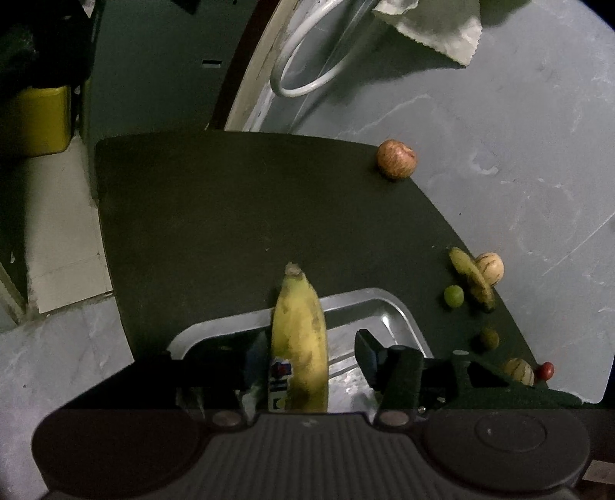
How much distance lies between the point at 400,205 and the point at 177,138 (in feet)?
1.00

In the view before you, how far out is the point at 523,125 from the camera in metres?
0.31

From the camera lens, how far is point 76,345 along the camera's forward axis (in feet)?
2.13

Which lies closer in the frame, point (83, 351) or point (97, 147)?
point (97, 147)

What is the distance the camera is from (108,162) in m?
0.20

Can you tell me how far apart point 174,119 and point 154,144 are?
802mm

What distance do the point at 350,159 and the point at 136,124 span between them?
0.81m

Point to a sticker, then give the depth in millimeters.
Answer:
(280, 386), 146 millimeters

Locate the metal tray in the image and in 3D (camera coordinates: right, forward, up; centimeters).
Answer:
(384, 304), at (6.3, 24.2, -3.3)

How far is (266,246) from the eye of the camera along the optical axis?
0.23m

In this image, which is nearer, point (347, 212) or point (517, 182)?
point (347, 212)

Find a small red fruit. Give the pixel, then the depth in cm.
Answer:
(545, 370), 33.7 cm

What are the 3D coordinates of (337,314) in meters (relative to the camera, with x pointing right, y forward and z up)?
(0.019, 0.212, -0.036)

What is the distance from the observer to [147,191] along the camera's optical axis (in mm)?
202

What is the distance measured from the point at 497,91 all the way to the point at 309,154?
33.2 centimetres

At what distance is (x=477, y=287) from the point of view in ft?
1.10

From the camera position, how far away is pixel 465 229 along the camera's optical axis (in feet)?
1.44

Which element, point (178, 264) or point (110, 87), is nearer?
point (178, 264)

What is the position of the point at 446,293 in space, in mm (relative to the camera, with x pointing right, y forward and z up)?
(156, 304, -31)

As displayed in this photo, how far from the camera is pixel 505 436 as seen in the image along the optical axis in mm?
41
